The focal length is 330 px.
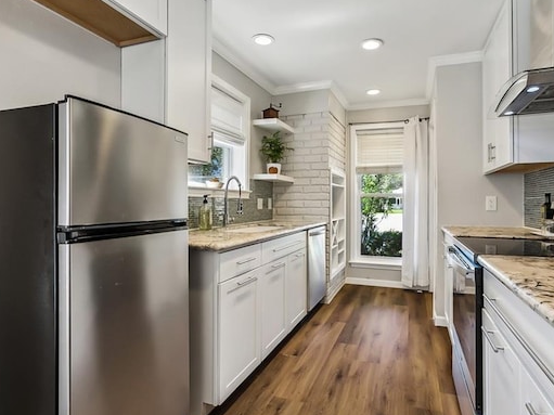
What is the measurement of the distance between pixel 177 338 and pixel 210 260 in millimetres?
398

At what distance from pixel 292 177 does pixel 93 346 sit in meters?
2.87

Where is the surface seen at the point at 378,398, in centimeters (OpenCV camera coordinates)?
(60, 112, 189)

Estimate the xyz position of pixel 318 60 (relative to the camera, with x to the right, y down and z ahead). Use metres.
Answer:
(0.39, -1.37, 3.02)

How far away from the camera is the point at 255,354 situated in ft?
6.88

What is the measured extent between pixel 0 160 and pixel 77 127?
32 centimetres

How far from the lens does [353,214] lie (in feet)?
14.6

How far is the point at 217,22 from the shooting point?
246 cm

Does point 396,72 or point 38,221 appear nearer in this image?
point 38,221

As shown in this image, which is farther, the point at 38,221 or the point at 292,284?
the point at 292,284

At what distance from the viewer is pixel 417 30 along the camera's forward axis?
8.02 feet

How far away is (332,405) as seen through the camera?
1840mm

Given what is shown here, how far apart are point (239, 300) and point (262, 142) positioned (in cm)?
211

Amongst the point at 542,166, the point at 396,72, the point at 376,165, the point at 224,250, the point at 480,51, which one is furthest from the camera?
the point at 376,165

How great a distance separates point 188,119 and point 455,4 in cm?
192

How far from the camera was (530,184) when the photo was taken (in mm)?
2433

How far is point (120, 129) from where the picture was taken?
1.20 metres

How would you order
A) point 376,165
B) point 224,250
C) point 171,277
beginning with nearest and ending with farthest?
point 171,277 < point 224,250 < point 376,165

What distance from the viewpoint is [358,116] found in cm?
437

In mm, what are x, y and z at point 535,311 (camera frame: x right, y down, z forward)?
(605, 244, 719)

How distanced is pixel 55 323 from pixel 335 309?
285 cm

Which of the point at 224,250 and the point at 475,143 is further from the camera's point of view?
the point at 475,143

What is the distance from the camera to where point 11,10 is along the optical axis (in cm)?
144
